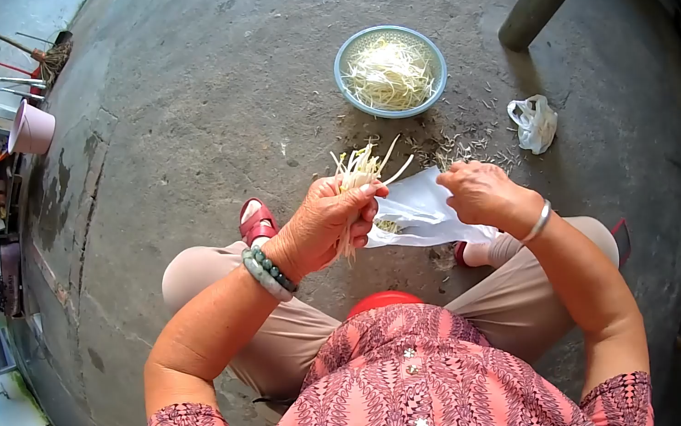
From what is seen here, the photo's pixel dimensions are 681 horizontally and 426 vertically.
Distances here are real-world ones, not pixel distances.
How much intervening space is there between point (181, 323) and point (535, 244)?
38.3cm

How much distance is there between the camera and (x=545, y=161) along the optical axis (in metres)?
0.686

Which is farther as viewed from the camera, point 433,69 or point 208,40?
point 208,40

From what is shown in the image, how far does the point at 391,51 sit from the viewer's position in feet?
2.155

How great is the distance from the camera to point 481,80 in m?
0.721

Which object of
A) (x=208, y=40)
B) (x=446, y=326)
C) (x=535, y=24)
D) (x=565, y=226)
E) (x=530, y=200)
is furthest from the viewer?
(x=208, y=40)

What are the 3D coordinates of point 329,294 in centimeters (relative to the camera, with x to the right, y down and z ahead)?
(-2.9, 21.9, 74.2)

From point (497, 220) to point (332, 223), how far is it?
18.6cm

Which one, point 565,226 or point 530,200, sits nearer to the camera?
point 565,226

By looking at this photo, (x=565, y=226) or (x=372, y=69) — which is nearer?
(x=565, y=226)

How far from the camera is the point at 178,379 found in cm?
20.8

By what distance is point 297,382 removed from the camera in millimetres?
351

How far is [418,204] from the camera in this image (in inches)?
25.30

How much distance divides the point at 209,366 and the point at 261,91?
0.797m

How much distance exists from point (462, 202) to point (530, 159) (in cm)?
57.6

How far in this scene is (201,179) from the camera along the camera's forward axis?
0.822m

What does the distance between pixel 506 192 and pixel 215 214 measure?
77.5 centimetres

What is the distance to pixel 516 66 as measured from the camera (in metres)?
0.700

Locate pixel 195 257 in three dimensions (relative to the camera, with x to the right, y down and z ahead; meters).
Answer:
(-0.194, 0.057, 0.338)

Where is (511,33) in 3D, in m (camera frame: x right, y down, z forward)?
(0.525, -0.565, 0.622)

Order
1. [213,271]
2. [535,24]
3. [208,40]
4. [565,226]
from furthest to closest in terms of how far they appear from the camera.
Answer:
[208,40], [535,24], [213,271], [565,226]

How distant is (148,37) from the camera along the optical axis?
37.93 inches

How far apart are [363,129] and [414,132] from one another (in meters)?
0.141
